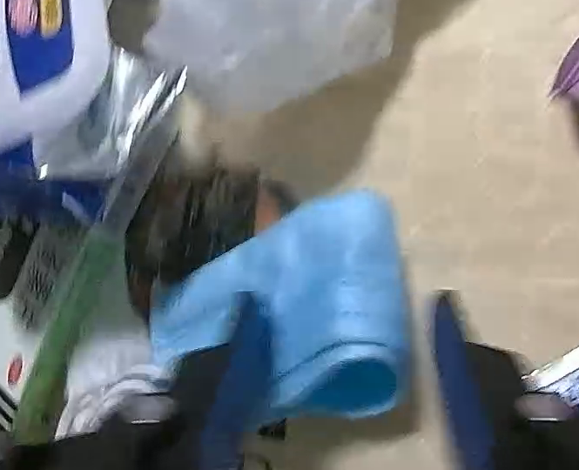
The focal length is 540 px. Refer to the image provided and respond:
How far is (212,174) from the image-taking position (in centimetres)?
16.8

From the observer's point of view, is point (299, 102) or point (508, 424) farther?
point (299, 102)

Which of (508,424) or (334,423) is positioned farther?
(334,423)

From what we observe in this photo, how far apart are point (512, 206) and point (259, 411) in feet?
0.286

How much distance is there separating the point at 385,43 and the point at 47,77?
3.69 inches

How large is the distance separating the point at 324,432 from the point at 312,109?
0.097 m

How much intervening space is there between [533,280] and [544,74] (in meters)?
0.061

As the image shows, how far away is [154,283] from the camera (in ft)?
0.558

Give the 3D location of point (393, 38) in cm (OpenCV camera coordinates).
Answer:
(3.2, -6.0, 15.5)

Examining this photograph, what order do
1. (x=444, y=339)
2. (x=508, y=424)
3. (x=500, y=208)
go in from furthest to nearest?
(x=500, y=208) > (x=444, y=339) > (x=508, y=424)

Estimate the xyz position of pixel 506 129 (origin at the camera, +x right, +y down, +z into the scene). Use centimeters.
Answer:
(6.2, -3.0, 14.3)

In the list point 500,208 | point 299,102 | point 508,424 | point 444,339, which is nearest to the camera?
point 508,424

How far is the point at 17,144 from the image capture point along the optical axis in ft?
0.413

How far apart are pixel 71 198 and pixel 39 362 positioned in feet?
0.231

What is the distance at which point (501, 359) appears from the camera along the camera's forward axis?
94 mm

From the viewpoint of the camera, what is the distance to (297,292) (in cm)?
12.3

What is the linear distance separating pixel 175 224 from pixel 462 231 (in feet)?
0.292

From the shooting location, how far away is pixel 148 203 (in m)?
0.174

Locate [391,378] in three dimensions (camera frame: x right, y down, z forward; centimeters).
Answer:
(2.2, 3.2, 11.3)

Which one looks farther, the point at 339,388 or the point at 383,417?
the point at 383,417

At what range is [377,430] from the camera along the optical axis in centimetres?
14.5

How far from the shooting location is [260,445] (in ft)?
0.506

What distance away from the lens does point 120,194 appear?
6.31 inches
